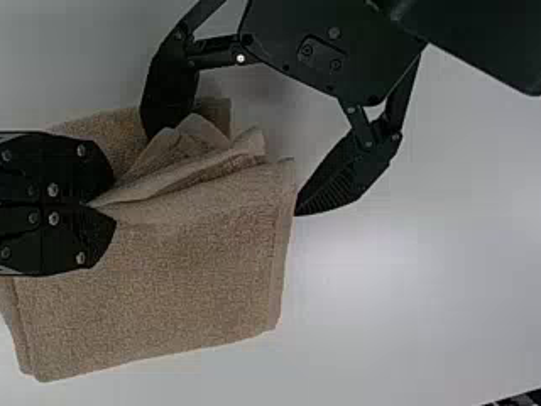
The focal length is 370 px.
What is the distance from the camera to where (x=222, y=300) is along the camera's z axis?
0.859ft

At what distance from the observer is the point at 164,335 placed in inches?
10.20

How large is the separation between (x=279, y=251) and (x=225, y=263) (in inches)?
1.49

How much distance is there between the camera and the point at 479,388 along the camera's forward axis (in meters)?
0.524

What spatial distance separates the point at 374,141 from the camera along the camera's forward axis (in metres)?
0.215

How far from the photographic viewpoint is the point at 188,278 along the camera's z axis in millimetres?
245

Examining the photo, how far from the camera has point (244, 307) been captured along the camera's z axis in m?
0.270

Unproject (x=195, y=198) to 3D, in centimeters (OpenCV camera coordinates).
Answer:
(-4.2, -0.2, 20.3)

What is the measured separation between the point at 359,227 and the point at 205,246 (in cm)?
16.5

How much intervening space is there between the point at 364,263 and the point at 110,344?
237mm

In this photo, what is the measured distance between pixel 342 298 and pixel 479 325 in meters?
0.209

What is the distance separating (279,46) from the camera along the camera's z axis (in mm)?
171

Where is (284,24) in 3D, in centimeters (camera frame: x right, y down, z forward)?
(0.6, -8.0, 16.5)

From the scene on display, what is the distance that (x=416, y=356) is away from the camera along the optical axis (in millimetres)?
453

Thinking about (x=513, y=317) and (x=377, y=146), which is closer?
(x=377, y=146)

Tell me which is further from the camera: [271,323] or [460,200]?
[460,200]

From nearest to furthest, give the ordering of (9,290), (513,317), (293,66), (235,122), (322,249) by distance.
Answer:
(293,66) → (9,290) → (235,122) → (322,249) → (513,317)
